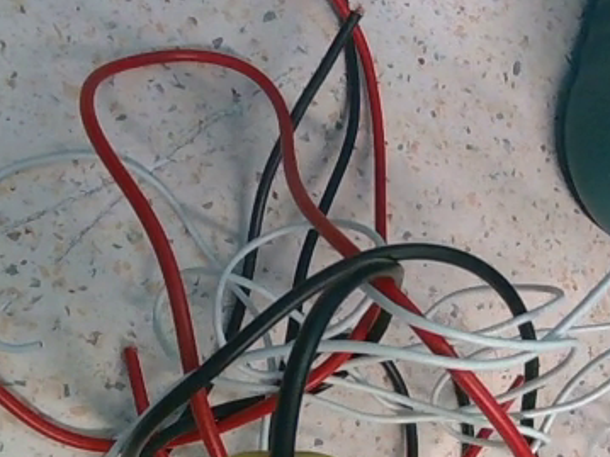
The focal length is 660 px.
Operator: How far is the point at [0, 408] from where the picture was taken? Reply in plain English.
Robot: The range from the camera to the point at [0, 408] is 14.9 cm.
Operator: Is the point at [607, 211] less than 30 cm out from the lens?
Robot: yes
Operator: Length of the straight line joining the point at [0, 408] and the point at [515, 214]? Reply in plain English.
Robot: Measured point to point, the point at [0, 408] and the point at [515, 214] are 17.0 cm apart.
